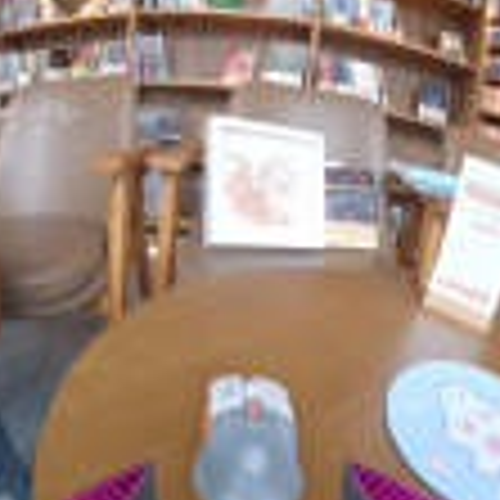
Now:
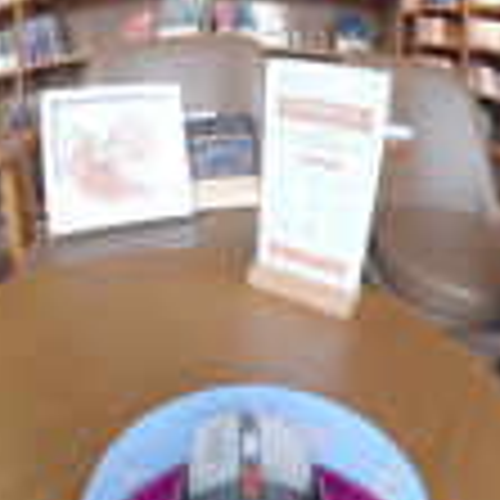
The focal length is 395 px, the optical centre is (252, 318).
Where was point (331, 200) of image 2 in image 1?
[488, 254]
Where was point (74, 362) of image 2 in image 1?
[330, 335]
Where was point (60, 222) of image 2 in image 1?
[216, 234]
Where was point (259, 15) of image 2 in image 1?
[356, 73]
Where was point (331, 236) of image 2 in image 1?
[483, 277]
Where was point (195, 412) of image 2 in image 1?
[426, 372]
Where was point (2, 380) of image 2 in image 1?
[275, 340]
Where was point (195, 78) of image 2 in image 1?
[328, 131]
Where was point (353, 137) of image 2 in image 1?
out of view
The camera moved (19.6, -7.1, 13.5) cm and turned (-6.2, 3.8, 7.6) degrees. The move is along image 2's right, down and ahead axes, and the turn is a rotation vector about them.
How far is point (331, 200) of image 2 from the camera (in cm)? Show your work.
In image 1: (488, 254)
Lens distortion: too large to triangulate
Depth: about 31.6 cm
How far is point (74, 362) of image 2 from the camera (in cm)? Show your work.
In image 1: (330, 335)
Lens distortion: too large to triangulate
Depth: about 29.0 cm
